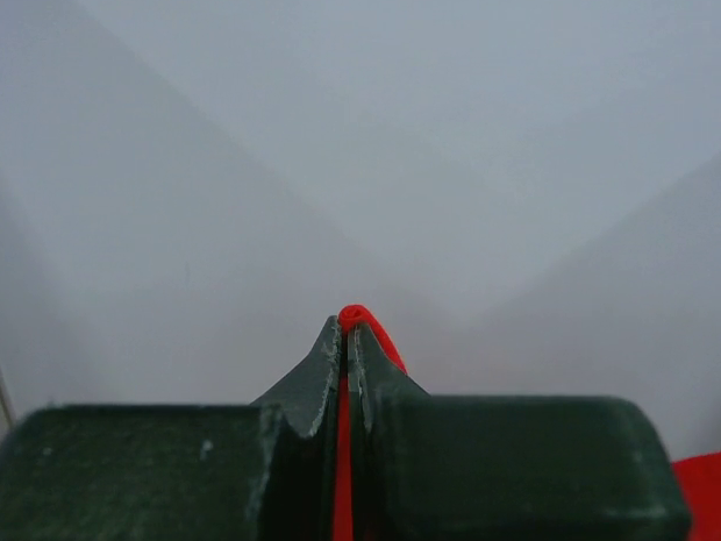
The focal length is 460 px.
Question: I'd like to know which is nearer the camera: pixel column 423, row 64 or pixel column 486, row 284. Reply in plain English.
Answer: That's pixel column 423, row 64.

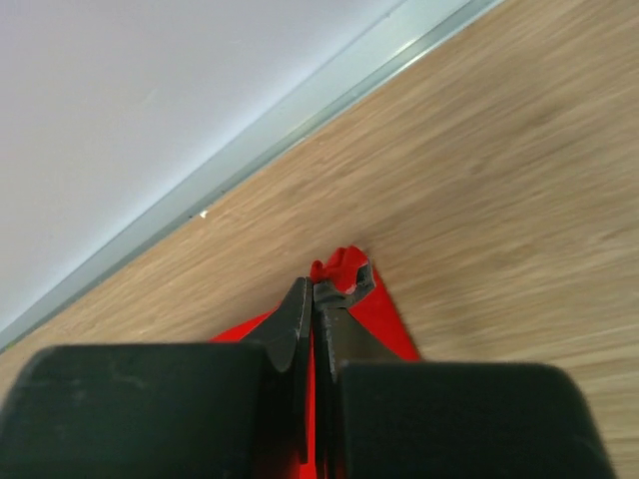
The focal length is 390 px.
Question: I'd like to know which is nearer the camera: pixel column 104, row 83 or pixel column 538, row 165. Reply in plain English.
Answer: That's pixel column 538, row 165.

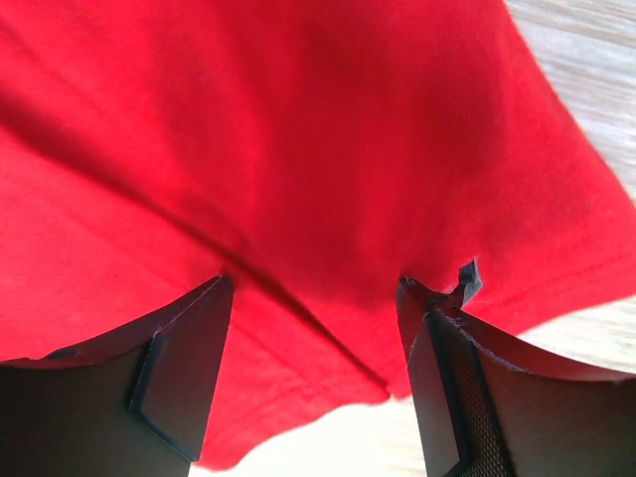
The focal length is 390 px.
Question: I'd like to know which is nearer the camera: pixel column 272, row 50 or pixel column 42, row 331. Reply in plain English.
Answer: That's pixel column 272, row 50.

